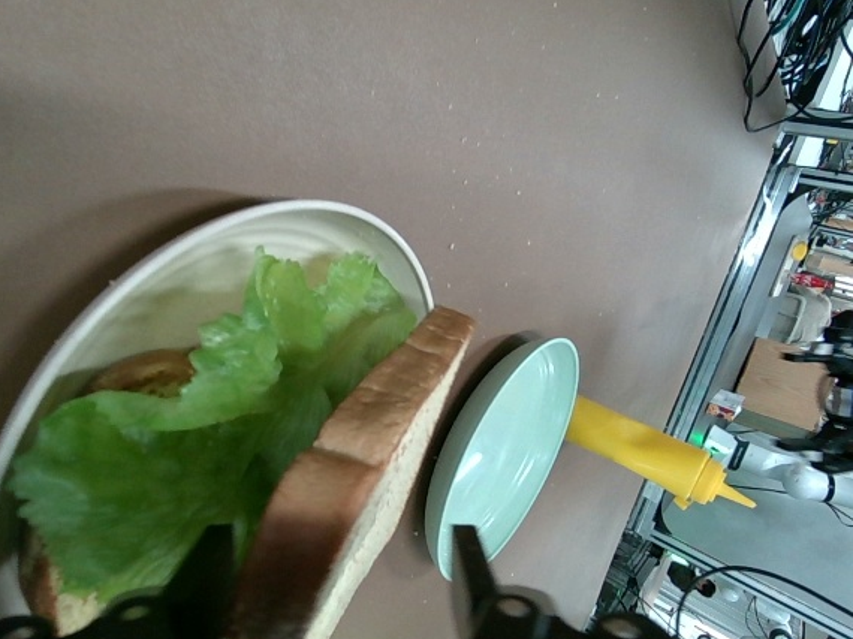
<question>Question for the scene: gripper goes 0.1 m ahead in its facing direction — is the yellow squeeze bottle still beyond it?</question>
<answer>yes</answer>
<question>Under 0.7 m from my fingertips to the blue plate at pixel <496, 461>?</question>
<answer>yes</answer>
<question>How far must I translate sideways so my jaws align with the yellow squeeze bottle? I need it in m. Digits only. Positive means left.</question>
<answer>-0.270</answer>
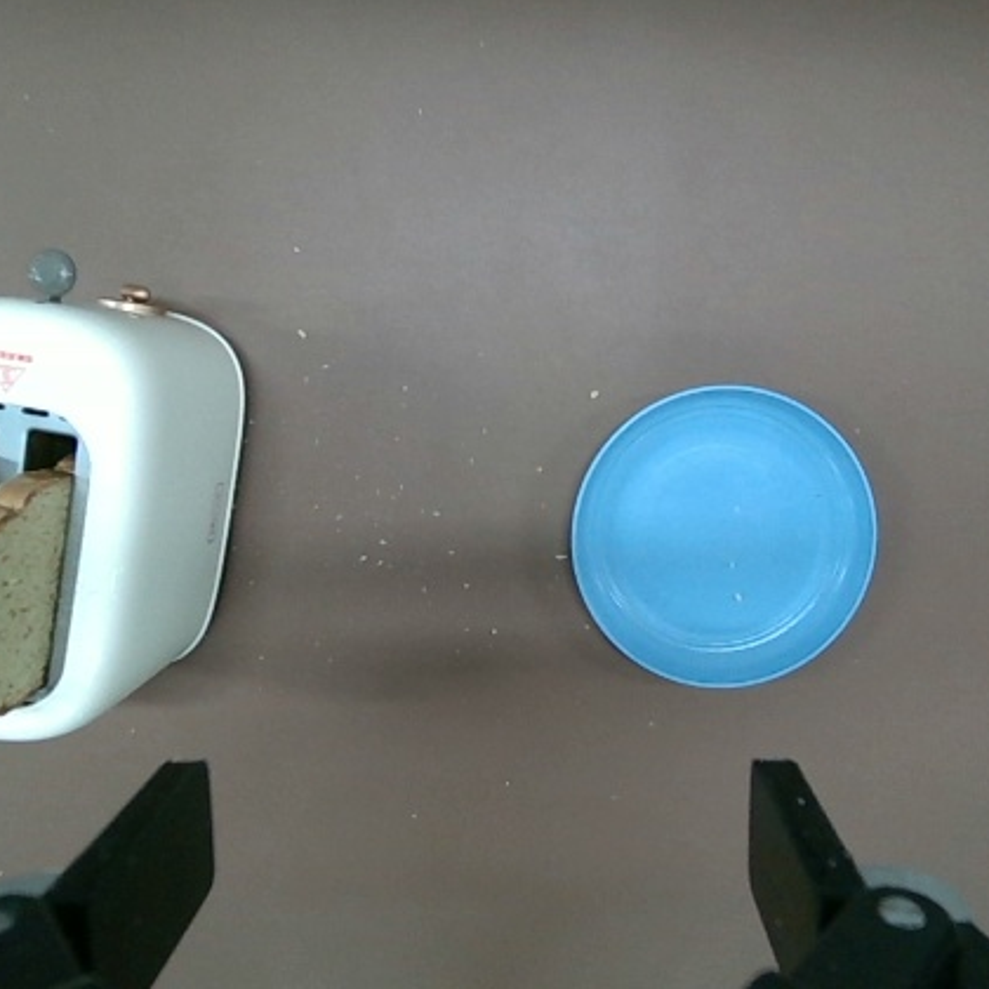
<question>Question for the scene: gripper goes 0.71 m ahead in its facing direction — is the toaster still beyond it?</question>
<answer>no</answer>
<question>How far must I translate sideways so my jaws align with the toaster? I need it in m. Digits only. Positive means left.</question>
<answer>0.193</answer>
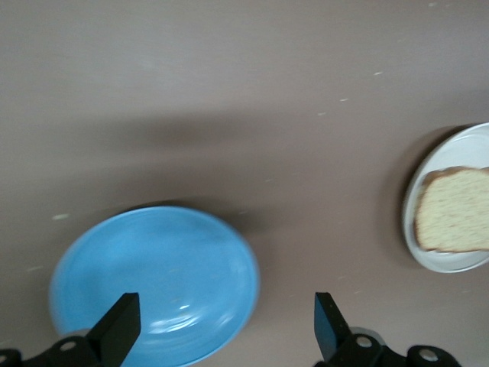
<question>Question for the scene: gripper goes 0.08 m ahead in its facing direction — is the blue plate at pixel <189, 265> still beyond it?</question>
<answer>yes</answer>
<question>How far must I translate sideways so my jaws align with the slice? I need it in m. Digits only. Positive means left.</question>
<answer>-0.279</answer>
